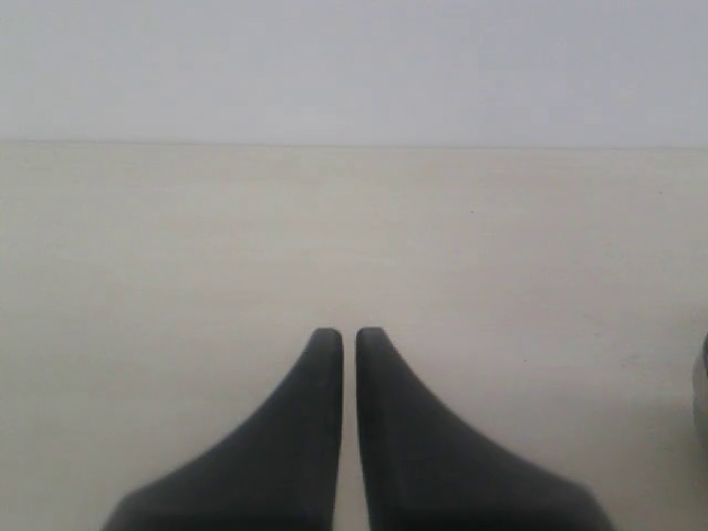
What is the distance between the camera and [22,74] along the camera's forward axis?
0.636 metres

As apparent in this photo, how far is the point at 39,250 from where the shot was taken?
46.8 centimetres

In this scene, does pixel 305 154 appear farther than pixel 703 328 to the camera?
Yes

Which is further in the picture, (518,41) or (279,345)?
(518,41)

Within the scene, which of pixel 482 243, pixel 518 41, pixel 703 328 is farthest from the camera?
pixel 518 41

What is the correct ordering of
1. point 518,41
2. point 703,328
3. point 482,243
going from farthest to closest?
point 518,41 > point 482,243 > point 703,328

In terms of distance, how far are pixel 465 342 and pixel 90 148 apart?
1.682ft

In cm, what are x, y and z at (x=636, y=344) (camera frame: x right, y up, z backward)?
(19.9, -7.2, -38.4)

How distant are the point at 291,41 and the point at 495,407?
17.67 inches

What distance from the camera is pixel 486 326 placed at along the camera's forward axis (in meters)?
0.397

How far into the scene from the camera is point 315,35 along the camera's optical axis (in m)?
0.603

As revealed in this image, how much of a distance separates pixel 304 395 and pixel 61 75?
672 mm

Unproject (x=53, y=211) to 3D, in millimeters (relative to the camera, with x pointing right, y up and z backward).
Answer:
(-285, 28, -525)

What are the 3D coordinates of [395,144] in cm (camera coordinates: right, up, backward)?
(5.4, 12.0, -67.6)

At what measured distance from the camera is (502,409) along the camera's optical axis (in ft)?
1.103

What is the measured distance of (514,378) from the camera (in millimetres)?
357

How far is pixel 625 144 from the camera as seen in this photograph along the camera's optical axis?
2.179 ft

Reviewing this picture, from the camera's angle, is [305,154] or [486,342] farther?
[305,154]

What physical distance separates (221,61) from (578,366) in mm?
487

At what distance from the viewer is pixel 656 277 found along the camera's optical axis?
0.447 m

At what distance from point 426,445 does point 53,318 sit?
397 millimetres

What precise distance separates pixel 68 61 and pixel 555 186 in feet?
1.845

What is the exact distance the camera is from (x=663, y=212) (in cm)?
53.5
